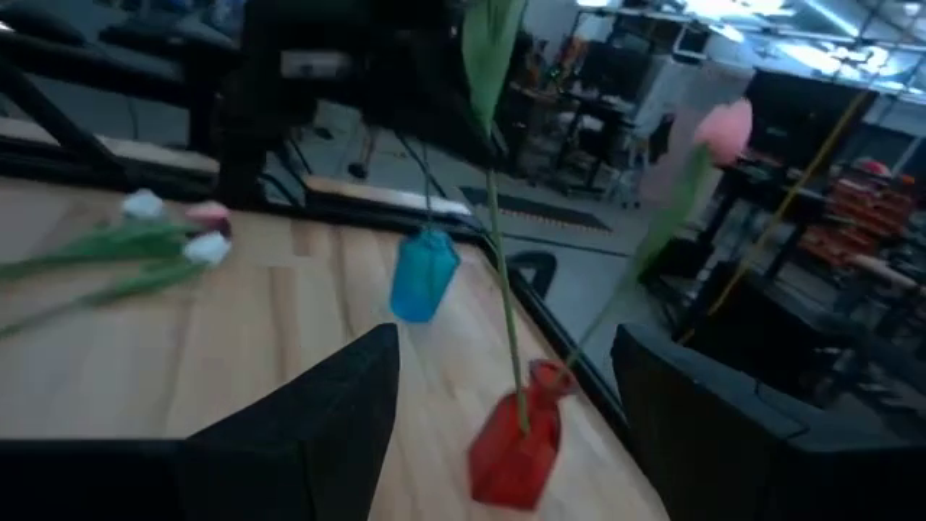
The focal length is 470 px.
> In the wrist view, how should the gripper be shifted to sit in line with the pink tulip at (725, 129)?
Right: 162 mm; up: 30 mm.
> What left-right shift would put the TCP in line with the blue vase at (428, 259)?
Left: 52 mm.
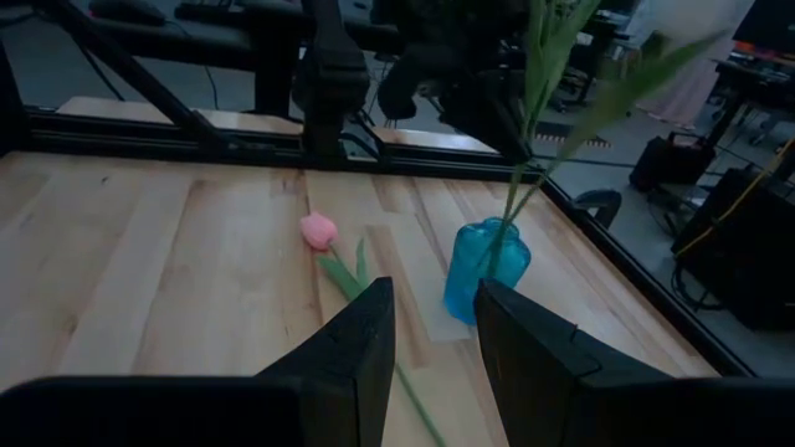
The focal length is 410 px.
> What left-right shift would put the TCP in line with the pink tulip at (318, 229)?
Left: 99 mm.
